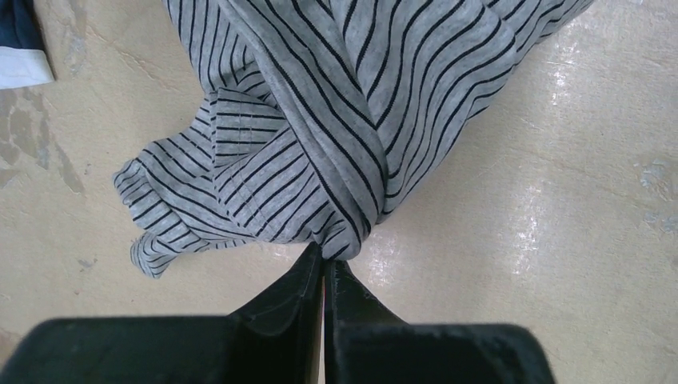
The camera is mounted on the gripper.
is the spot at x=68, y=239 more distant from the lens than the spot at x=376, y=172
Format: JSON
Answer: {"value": true}
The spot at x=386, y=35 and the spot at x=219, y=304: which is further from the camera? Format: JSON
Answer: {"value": "spot at x=219, y=304"}
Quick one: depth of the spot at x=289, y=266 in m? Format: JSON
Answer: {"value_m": 0.204}
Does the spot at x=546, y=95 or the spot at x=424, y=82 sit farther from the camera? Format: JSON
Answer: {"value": "spot at x=546, y=95"}
